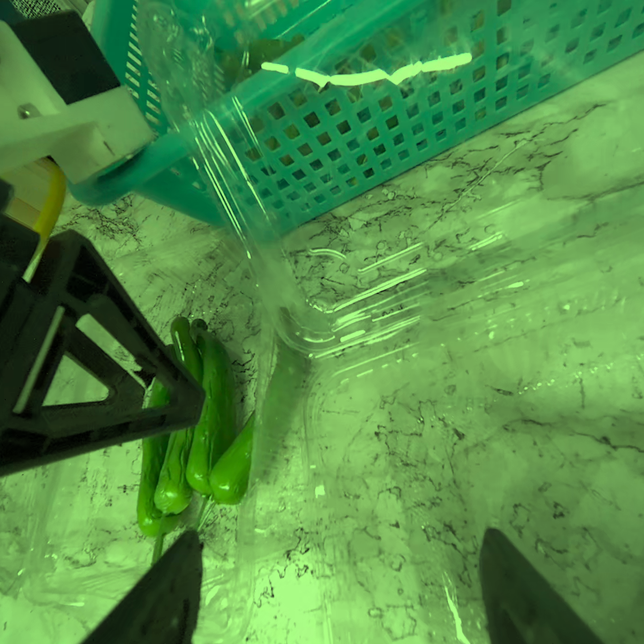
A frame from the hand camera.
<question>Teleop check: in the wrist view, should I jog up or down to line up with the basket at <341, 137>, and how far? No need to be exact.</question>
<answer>up: 8 cm</answer>
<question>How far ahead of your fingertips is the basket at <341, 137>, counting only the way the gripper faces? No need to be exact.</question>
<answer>around 16 cm</answer>
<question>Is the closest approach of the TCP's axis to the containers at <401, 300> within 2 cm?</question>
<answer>no</answer>
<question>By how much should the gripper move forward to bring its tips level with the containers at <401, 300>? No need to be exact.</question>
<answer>around 14 cm</answer>
